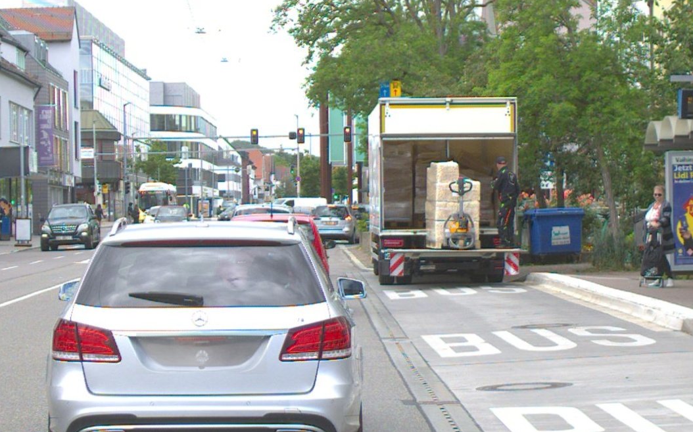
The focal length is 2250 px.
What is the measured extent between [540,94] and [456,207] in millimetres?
8153

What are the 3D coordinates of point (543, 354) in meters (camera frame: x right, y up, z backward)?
(1.97, -1.38, -22.67)

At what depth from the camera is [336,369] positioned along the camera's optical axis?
11995 millimetres

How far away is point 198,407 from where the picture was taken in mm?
11836

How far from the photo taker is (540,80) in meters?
47.5

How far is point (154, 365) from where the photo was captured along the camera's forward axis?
11881 millimetres

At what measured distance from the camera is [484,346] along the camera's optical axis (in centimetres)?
2423

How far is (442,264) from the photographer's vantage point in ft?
137

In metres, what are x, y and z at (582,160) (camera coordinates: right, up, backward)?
(5.66, 1.33, -54.58)

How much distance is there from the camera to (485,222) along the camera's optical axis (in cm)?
4012

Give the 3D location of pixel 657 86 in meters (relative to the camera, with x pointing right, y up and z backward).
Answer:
(6.40, 2.66, -46.89)

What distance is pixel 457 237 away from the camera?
40295mm

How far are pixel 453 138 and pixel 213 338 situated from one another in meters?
36.1

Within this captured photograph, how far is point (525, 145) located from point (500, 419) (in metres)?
32.9

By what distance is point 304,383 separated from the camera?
469 inches

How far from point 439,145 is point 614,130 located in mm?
3708
